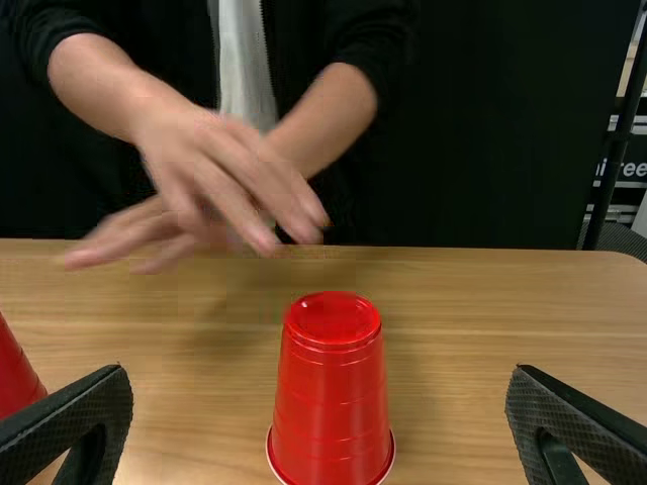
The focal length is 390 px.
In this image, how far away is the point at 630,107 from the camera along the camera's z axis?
3.084ft

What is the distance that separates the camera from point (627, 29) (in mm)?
754

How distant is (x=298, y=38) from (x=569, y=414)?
55.5 cm

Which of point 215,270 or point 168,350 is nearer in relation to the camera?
point 168,350

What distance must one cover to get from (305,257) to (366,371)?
0.373 m

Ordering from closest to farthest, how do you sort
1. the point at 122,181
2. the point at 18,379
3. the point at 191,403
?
1. the point at 18,379
2. the point at 191,403
3. the point at 122,181

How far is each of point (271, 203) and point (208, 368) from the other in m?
0.196

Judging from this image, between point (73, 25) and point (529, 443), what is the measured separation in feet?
1.724

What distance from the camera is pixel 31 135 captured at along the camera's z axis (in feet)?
2.264

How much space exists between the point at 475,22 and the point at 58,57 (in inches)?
27.27

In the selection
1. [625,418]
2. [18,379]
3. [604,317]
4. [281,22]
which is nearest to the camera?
[625,418]

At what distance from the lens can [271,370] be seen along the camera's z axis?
1.215ft

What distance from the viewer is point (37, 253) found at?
2.015 ft

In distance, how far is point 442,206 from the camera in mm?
863

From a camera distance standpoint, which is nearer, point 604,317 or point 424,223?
point 604,317

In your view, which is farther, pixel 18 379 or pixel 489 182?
pixel 489 182

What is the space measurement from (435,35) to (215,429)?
29.71 inches

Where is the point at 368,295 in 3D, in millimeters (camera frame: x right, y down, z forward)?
(65, 65, 496)

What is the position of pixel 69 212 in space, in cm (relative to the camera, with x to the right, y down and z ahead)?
(-47.3, -6.0, 74.3)

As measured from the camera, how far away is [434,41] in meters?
0.740

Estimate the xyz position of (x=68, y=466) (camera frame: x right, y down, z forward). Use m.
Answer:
(-0.052, 0.046, 0.081)

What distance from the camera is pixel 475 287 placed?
516 mm

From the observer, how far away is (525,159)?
0.834 metres
